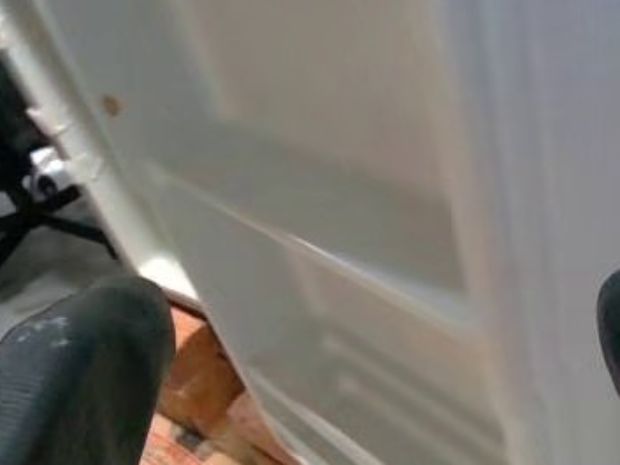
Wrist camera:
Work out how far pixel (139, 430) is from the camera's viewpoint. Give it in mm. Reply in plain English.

The scene depth at pixel (139, 430) is 91 mm.

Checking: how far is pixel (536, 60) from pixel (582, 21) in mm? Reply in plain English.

From pixel (536, 60) to pixel (582, 21) it is 18 mm.

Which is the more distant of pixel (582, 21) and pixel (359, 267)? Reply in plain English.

From the camera's viewpoint, the farther of pixel (582, 21) and pixel (359, 267) is pixel (359, 267).

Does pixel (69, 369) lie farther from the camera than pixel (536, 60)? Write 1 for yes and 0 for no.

0

